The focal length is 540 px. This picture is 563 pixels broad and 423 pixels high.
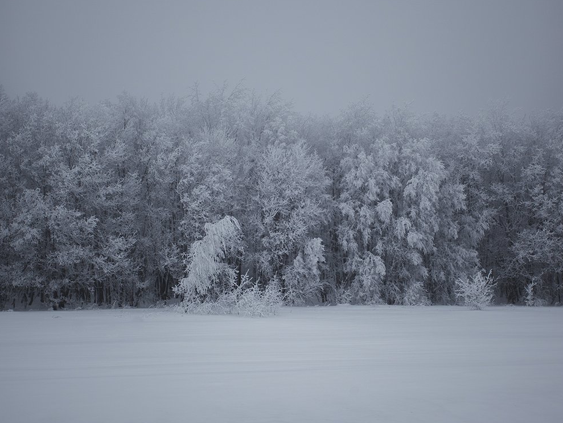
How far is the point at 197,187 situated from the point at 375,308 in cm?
1180

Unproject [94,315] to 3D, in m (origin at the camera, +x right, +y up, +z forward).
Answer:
(-8.22, -4.56, 24.22)

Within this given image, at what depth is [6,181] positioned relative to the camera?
29.6 m

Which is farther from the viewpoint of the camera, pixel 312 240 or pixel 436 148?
pixel 436 148

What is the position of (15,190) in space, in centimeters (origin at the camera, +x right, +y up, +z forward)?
(-1433, 112, 2985)

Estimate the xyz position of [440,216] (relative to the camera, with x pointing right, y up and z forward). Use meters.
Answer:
(10.28, -0.35, 34.73)

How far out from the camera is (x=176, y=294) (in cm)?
3336

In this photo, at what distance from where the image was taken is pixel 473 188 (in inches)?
1424

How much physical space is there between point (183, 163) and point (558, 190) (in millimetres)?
23503

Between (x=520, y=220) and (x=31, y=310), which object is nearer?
(x=31, y=310)

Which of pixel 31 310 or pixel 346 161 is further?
pixel 346 161

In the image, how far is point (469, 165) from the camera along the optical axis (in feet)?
120

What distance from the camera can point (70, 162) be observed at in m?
30.7

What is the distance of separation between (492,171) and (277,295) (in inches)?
763

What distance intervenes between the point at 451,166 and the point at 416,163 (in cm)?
328

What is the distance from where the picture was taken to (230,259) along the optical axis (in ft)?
108

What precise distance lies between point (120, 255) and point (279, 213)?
9.37 metres

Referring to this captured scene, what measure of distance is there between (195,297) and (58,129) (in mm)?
12567

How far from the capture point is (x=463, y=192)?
3511 centimetres

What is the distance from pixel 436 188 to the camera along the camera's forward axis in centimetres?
3301

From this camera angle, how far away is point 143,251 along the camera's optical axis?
105 feet
